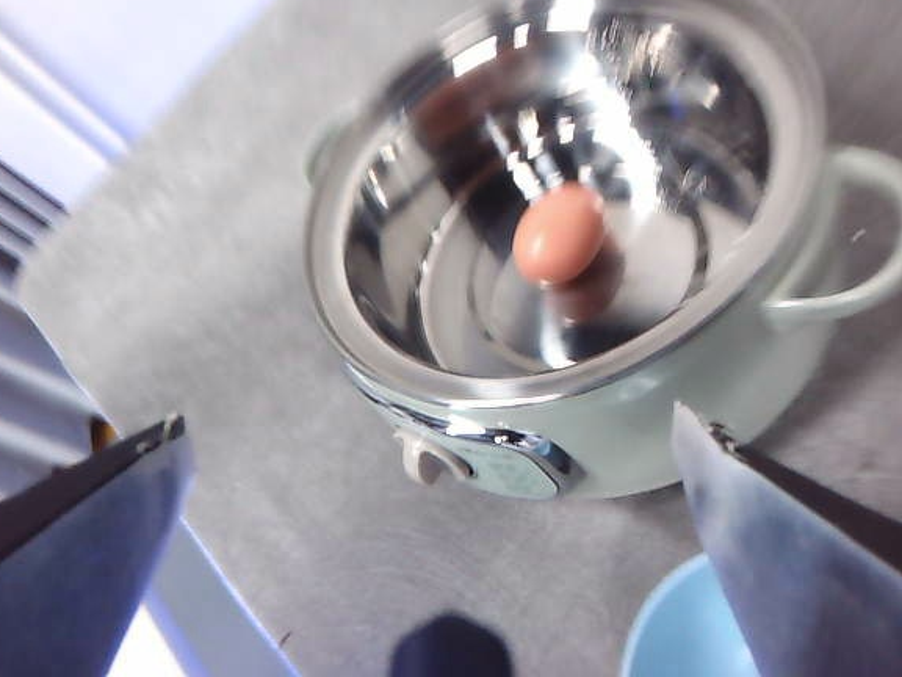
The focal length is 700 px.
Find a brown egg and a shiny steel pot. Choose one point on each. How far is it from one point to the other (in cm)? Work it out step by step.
Brown egg: pixel (561, 229), depth ~ 35.3 cm
Shiny steel pot: pixel (652, 88), depth ~ 35.8 cm
Gap across the image ~ 8.5 cm
Depth gap = 35.8 - 35.3 = 0.5 cm
Distance = sqrt(gap across the image**2 + depth gap**2) = sqrt(8.5**2 + 0.5**2) = 8.5 cm
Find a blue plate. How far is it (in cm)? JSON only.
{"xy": [686, 633], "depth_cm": 28.8}
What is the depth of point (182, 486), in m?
0.12
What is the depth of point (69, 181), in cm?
138.2
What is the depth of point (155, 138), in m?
0.76
